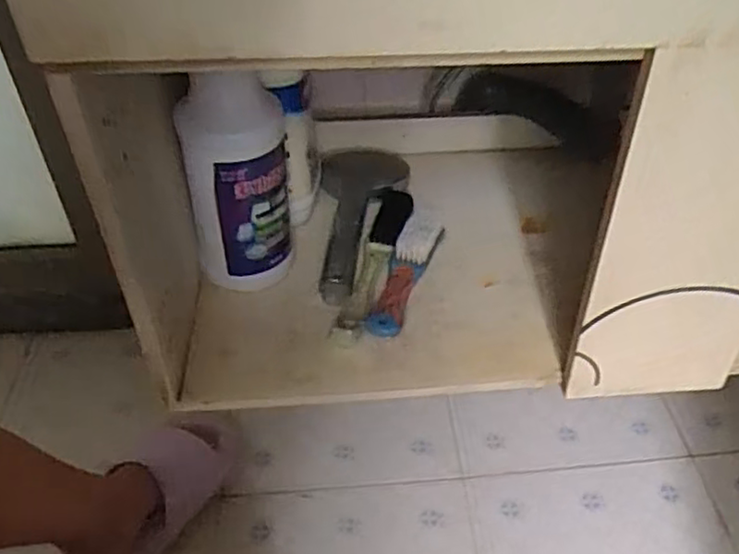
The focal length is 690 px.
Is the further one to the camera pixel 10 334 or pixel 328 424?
pixel 10 334

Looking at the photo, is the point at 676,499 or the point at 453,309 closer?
the point at 453,309

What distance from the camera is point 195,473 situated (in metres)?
0.86

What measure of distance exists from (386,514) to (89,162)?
1.895 feet

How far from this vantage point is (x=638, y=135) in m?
0.39

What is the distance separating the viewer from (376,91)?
758 mm

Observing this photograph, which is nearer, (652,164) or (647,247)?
(652,164)

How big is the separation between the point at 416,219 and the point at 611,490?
0.45 metres

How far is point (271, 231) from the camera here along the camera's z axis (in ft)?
1.94

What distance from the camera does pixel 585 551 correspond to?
2.574 feet

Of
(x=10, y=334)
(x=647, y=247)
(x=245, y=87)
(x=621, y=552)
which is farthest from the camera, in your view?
(x=10, y=334)

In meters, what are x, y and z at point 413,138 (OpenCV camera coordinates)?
(0.051, -0.160, 0.797)

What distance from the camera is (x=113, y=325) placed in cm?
104.3

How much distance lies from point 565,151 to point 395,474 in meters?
0.45

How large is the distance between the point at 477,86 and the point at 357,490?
50.3cm

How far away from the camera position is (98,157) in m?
0.40

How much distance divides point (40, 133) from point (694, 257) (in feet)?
2.54

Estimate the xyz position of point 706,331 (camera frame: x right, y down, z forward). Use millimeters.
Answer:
(250, 40, 499)

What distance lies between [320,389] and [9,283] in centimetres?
65.8

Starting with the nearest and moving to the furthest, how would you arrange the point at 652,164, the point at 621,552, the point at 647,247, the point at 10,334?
the point at 652,164
the point at 647,247
the point at 621,552
the point at 10,334

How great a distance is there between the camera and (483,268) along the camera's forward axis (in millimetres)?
648

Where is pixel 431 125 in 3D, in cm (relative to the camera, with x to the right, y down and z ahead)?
(7.1, -17.3, 78.2)

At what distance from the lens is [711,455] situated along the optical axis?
869 millimetres
